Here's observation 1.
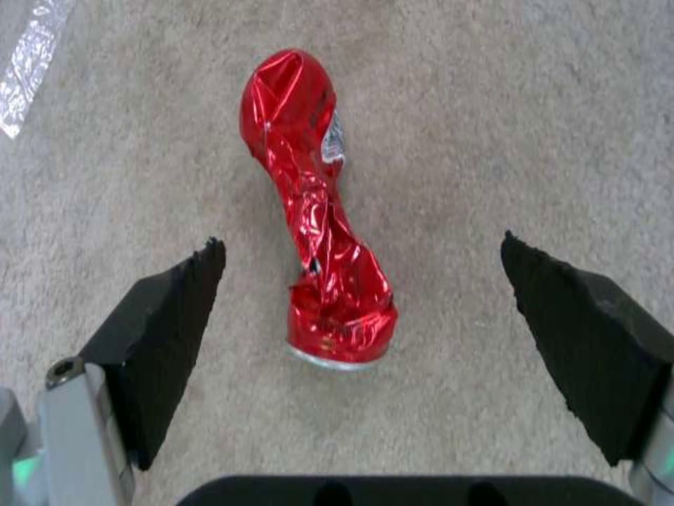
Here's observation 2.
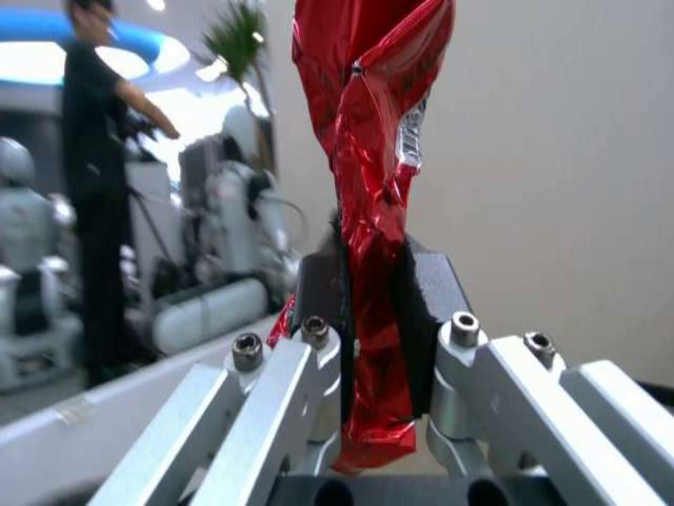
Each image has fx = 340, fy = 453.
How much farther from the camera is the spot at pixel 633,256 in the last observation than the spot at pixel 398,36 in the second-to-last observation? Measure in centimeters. 107.0 cm
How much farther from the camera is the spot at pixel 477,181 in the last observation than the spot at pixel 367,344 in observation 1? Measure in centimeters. 146.4 cm
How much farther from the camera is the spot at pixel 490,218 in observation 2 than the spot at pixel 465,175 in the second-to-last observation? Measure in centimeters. 140.9 cm
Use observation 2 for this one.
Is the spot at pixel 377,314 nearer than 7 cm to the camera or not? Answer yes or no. no
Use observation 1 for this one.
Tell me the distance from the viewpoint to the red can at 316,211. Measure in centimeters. about 15.6 cm
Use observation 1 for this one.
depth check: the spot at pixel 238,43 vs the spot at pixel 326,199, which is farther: the spot at pixel 238,43
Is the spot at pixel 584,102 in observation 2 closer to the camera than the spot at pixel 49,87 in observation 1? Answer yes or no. no
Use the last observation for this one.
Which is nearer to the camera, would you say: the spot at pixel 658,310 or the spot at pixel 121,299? the spot at pixel 658,310
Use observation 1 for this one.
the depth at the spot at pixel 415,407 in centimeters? about 18.1 cm
